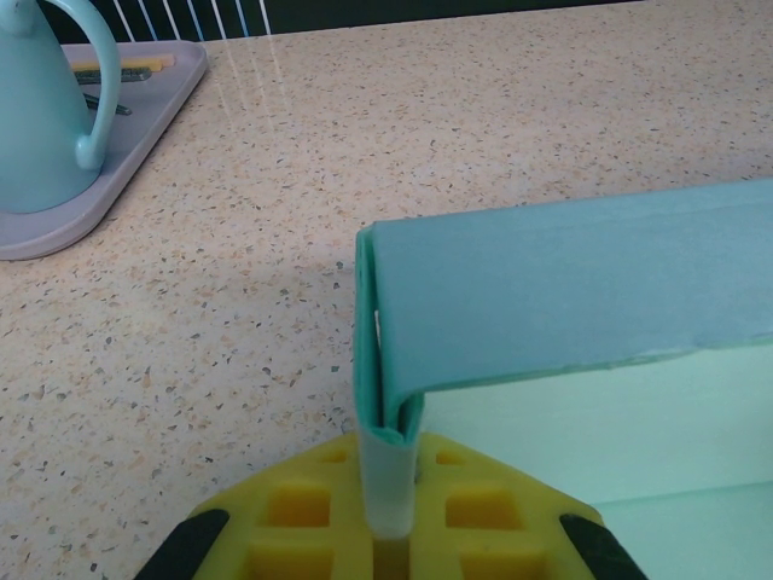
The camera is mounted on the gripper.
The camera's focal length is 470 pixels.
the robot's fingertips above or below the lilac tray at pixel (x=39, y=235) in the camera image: below
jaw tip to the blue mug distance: 232 mm
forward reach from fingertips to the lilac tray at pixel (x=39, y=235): 145 mm
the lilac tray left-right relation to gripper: left
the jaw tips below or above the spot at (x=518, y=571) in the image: above
